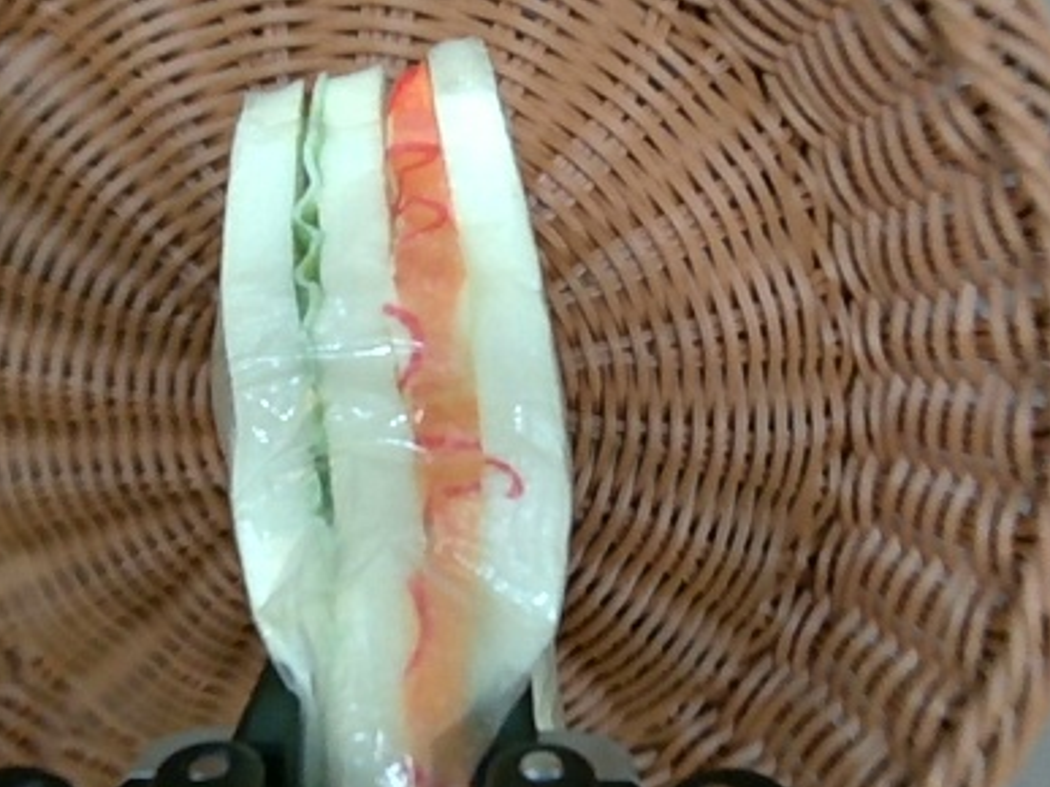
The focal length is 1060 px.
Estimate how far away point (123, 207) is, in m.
0.228
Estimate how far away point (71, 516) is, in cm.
24.3
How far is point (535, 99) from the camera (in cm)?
22.1
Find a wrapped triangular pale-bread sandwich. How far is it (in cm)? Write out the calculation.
Position in the image: (392, 500)
Endpoints: (236, 530), (571, 501)
Size in the image = sqrt((571 - 236)**2 + (530 - 501)**2) = 336 px
Actual size ~ 4.7 cm
Depth = focal length * actual size / size in the image = 1060 * 4.7 / 336 = 14.8 cm
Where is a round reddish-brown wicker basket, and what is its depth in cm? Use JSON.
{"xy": [831, 226], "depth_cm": 22.7}
